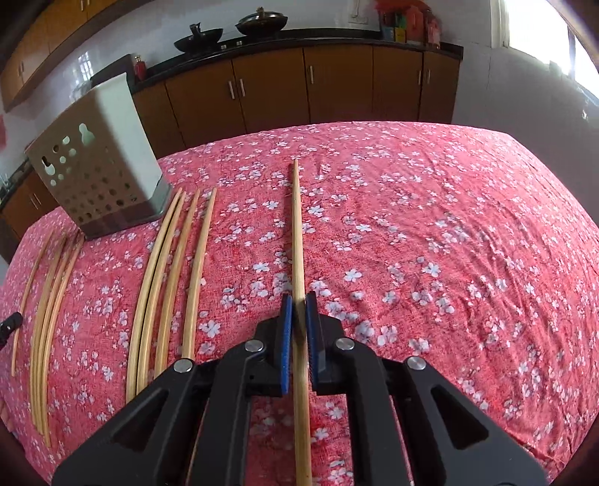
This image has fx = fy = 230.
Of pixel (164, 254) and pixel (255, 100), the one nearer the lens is pixel (164, 254).
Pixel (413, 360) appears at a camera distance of 0.066m.
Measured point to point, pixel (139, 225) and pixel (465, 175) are 0.363m apart.
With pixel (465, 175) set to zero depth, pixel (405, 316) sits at -0.090m.
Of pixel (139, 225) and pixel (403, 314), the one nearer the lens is pixel (403, 314).
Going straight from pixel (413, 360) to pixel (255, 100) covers 1.345m.
